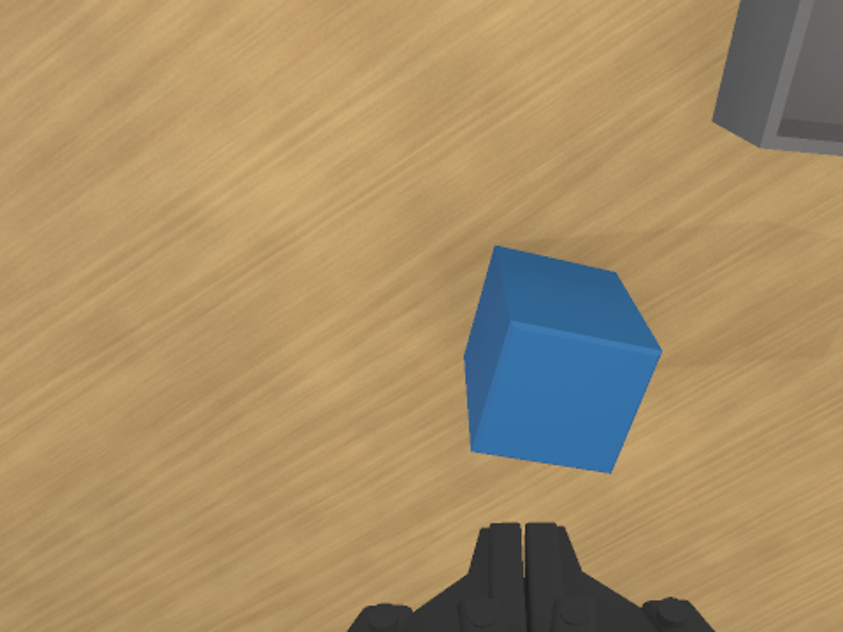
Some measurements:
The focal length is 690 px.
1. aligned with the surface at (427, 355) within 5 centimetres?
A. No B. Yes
B
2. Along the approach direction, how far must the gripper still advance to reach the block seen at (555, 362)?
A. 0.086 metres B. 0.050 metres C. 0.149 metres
B
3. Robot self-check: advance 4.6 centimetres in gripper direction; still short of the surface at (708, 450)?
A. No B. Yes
B
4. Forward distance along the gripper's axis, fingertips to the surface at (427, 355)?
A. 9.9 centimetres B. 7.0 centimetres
A
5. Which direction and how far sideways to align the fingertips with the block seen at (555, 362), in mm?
10 millimetres right
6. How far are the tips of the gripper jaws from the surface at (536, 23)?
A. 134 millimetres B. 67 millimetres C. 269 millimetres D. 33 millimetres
A
